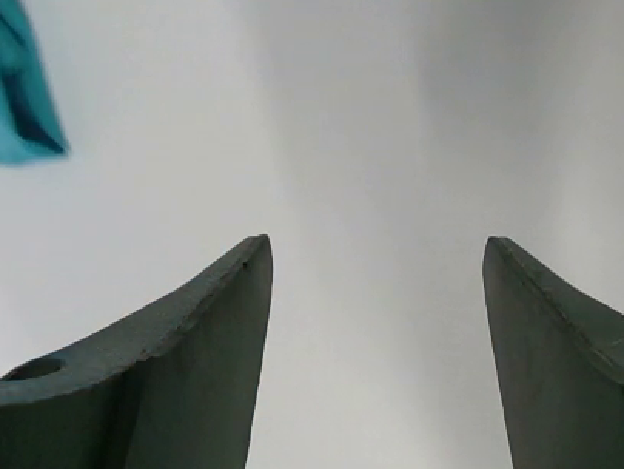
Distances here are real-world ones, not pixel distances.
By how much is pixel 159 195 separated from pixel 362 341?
0.403 feet

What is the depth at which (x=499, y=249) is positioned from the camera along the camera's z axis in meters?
0.134

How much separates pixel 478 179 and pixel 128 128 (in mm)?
170

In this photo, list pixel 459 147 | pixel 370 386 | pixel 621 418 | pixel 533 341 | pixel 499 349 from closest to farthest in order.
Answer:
pixel 621 418
pixel 533 341
pixel 499 349
pixel 459 147
pixel 370 386

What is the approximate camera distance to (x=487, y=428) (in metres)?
0.268

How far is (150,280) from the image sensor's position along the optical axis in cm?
32.7

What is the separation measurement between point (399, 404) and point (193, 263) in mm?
124

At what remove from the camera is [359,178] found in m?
0.256

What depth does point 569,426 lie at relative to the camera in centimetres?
8.0

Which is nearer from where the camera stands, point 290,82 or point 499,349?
point 499,349

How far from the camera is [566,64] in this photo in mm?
207

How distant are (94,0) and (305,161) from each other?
4.87 inches

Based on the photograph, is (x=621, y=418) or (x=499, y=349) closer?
(x=621, y=418)

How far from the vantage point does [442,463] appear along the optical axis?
284 millimetres

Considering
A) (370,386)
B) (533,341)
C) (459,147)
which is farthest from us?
(370,386)

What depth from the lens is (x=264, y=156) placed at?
0.274m

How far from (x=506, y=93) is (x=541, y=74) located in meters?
0.014

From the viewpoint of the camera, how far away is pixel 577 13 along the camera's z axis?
20.1 centimetres

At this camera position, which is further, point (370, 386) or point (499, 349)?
point (370, 386)

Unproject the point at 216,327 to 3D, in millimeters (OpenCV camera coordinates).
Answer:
(-16, 16, 106)

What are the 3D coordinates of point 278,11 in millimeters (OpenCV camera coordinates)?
(-13, -91, 250)

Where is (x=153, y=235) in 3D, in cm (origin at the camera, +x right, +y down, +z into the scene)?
(-8.0, 0.0, 31.6)

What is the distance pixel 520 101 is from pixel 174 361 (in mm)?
177
